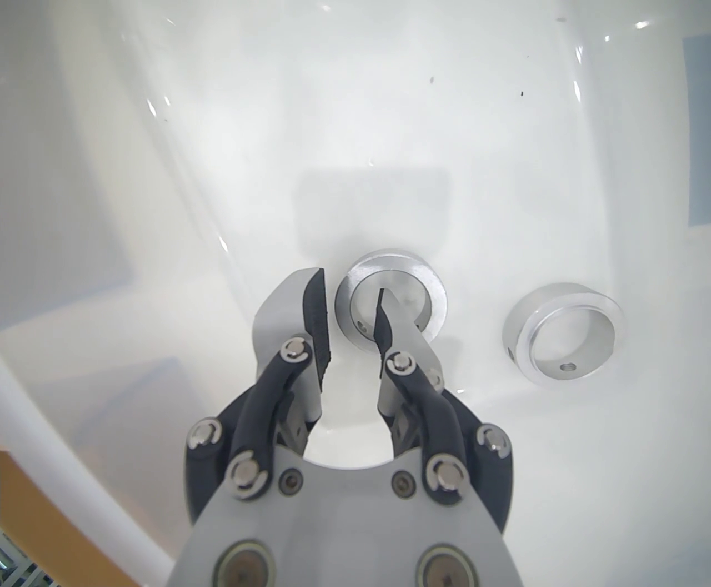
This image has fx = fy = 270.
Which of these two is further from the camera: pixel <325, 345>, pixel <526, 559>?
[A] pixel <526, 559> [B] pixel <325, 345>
[A]
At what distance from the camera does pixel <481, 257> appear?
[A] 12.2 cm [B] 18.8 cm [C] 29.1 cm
[A]
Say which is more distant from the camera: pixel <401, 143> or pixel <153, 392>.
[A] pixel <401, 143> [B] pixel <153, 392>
[B]
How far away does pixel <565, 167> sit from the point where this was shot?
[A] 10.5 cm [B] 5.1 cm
[A]
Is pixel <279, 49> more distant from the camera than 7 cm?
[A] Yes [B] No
[A]
